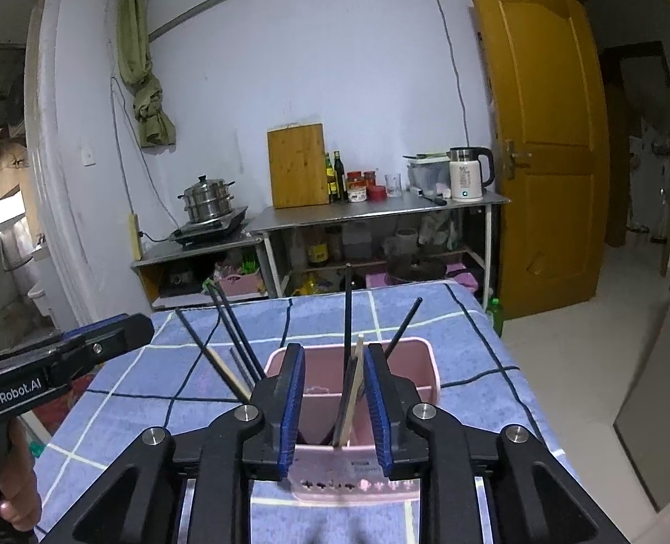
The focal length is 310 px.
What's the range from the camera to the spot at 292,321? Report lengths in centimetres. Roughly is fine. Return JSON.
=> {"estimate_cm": 59}
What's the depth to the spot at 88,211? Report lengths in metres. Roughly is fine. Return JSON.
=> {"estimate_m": 1.04}
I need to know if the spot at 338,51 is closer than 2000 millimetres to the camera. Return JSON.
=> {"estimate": true}
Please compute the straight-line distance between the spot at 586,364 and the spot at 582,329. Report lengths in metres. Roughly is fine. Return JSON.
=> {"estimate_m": 0.31}
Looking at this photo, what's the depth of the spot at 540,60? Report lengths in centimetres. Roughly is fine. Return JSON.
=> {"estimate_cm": 99}
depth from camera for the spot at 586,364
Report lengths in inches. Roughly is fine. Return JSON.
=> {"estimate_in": 42}
